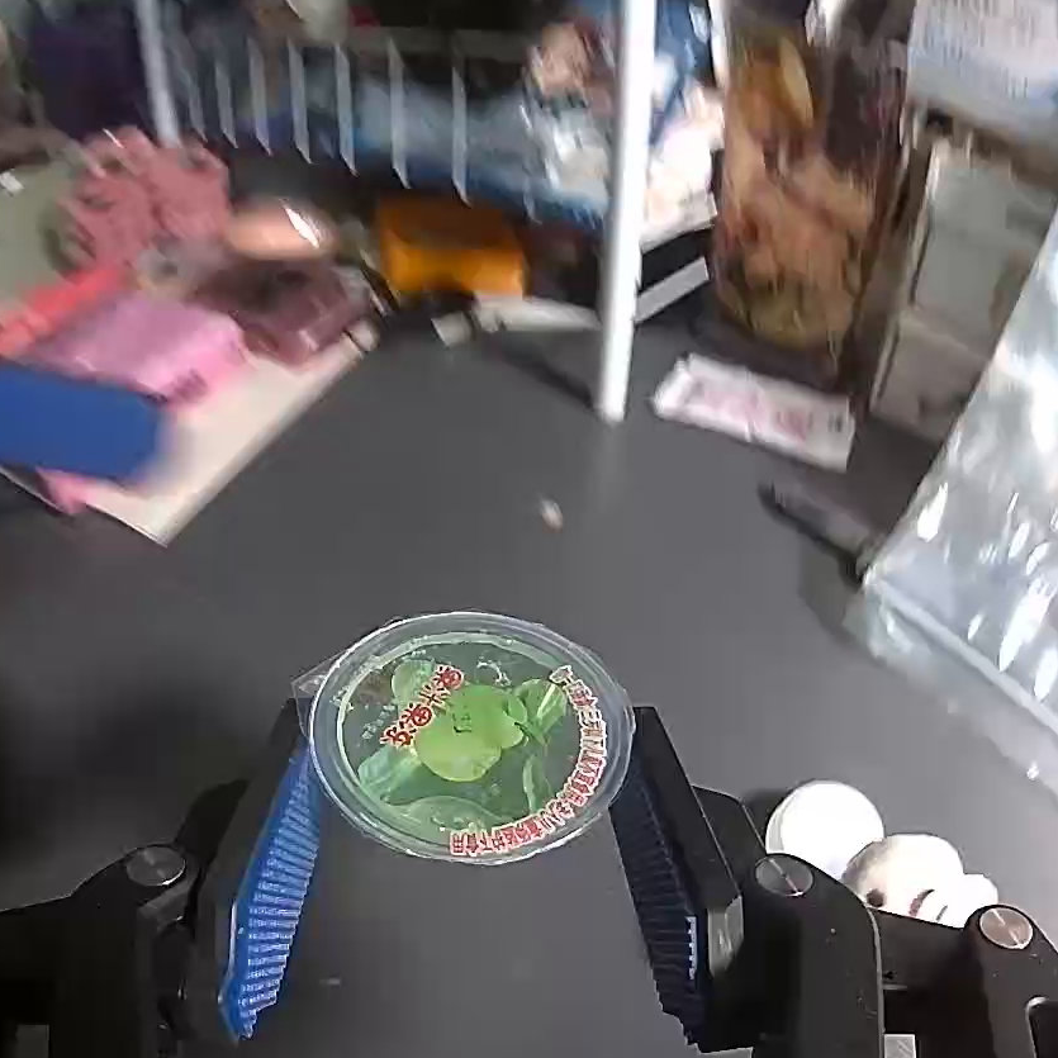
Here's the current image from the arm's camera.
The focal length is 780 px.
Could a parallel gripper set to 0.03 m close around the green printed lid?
nope
